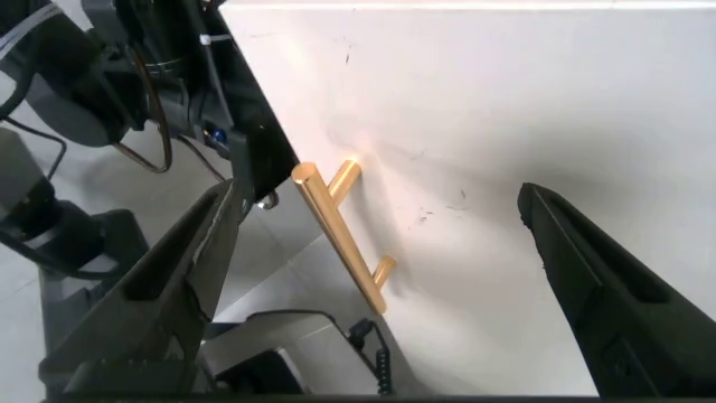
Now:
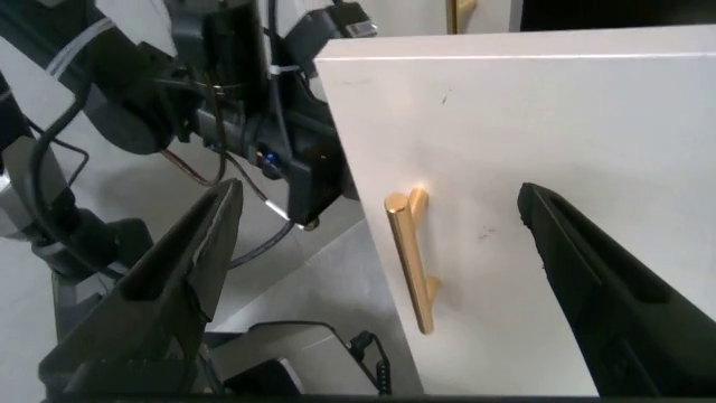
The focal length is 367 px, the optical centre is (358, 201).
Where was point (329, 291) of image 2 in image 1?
[330, 277]
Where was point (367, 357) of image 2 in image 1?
[367, 346]
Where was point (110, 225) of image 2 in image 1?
[95, 217]
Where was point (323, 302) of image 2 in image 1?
[325, 289]
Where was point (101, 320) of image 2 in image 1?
on the gripper
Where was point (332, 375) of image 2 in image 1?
[330, 365]
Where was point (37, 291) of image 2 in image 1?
[27, 286]
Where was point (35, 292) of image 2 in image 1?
[24, 287]
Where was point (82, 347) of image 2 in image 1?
on the gripper
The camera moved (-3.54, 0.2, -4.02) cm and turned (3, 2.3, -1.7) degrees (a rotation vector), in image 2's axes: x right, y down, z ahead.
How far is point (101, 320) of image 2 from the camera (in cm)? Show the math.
In image 1: it moves with the camera, so can't triangulate
Depth ≈ 6.8 cm
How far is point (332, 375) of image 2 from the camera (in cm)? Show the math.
In image 1: (330, 365)
Lens distortion: small
Corrected for the turn = (330, 365) rotated by (-3, -2.3, 1.7) degrees = (309, 388)
Parallax in x = 309 − 332 = -23 px
Pixels from centre = 309 − 358 = -49 px
Depth = (focal length × move right − pixels from centre × move ahead) ÷ parallax = (367 × (-3.54) − (-49) × (-4.02)) ÷ (-23) = (-1299.18 − 196.98) ÷ (-23) = -1496.16 ÷ (-23) = 65.1 cm
